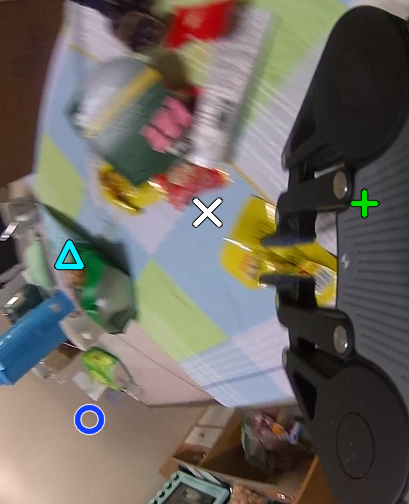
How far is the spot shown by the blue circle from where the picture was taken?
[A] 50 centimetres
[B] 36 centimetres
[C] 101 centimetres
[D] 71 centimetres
C
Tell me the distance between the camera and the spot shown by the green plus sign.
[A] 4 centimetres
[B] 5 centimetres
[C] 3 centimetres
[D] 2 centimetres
B
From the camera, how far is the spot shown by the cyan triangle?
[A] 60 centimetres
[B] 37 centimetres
B
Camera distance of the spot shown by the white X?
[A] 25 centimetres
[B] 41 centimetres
A
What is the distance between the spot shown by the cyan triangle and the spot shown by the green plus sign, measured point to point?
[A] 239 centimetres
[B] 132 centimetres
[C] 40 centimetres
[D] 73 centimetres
C
